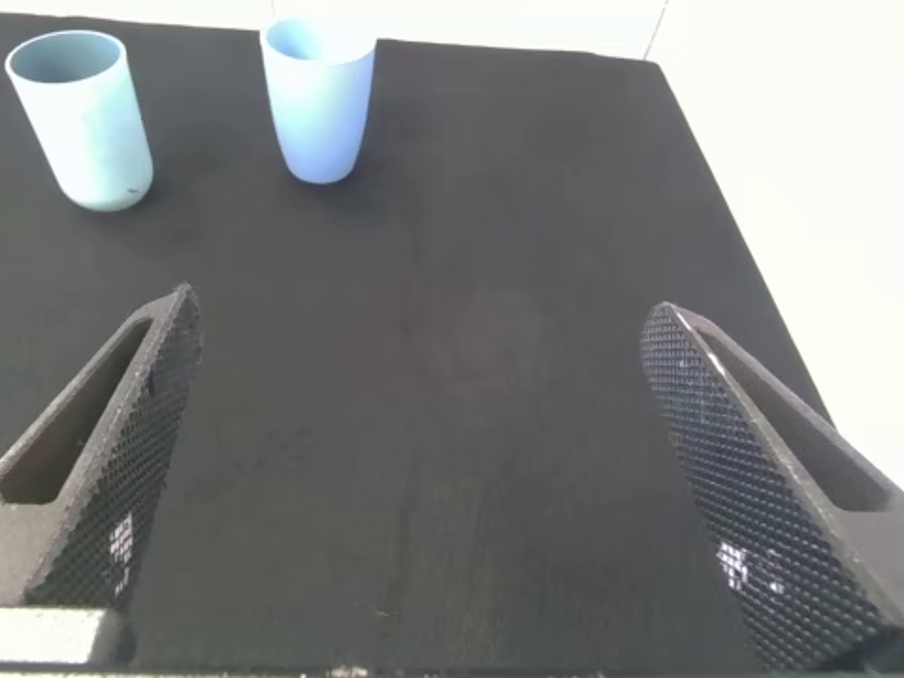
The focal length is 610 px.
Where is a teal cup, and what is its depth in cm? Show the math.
Location: (81, 117)
Edges: (35, 133), (138, 108)
Apparent size = sqrt((138 - 35)^2 + (133 - 108)^2) = 106 px
Real size: about 6.6 cm
Distance from the camera = focal length * real size / apparent size = 610 * 6.6 / 106 = 38.0 cm
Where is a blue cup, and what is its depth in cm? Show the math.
Location: (319, 100)
Edges: (267, 95), (369, 103)
Apparent size = sqrt((369 - 267)^2 + (103 - 95)^2) = 102 px
Real size: about 7.2 cm
Distance from the camera = focal length * real size / apparent size = 610 * 7.2 / 102 = 43.1 cm
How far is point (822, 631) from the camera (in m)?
0.076
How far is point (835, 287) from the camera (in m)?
0.379
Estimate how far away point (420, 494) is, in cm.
31.9
